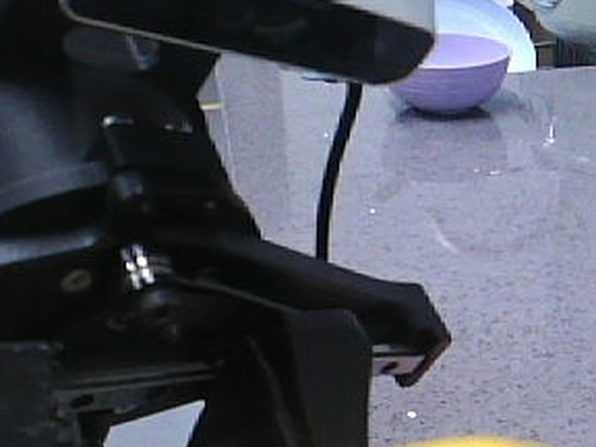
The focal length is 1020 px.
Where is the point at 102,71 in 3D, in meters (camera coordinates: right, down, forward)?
(-0.036, -0.029, 0.201)

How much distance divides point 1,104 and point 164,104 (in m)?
0.03

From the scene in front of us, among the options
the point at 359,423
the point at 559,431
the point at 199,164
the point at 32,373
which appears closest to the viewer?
the point at 32,373

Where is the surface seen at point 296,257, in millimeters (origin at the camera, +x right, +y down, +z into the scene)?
(0, 7, 212)

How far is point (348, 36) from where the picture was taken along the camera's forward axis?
0.590ft

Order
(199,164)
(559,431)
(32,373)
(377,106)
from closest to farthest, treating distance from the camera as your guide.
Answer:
(32,373)
(199,164)
(559,431)
(377,106)

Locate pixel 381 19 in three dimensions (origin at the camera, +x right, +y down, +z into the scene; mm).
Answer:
(14, -35, 177)

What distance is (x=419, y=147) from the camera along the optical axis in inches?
35.64

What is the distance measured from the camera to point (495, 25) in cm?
127.7

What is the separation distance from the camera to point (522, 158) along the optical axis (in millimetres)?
874

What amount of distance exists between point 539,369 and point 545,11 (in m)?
0.79

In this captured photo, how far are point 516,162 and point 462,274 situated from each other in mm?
221

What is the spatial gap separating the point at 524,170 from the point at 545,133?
97 mm

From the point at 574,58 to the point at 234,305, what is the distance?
3.654 feet

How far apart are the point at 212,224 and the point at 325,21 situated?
4.3cm

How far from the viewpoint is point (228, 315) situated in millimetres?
196

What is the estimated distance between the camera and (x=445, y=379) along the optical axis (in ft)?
1.83

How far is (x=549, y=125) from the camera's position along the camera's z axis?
0.95m

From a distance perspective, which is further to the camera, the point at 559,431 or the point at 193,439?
the point at 559,431

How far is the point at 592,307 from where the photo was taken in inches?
24.58

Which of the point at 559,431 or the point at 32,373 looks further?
the point at 559,431

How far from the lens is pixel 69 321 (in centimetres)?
18.2

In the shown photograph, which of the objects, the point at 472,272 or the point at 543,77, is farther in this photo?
the point at 543,77
